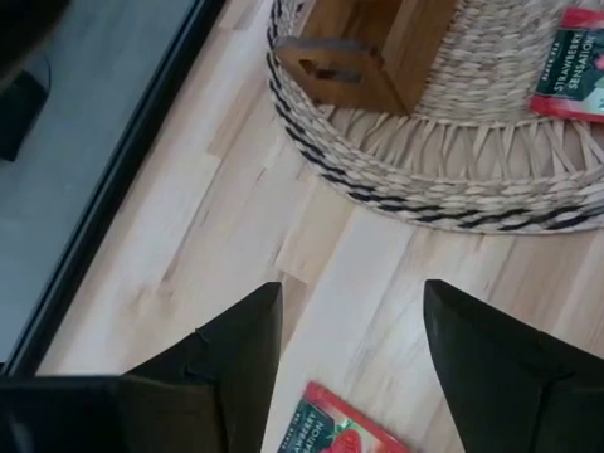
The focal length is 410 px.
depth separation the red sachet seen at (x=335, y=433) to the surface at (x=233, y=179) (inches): 3.9
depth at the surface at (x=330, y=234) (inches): 10.8
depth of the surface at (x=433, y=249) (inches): 9.4
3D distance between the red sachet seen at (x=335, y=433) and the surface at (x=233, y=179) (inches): 7.9
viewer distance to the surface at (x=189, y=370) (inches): 2.4
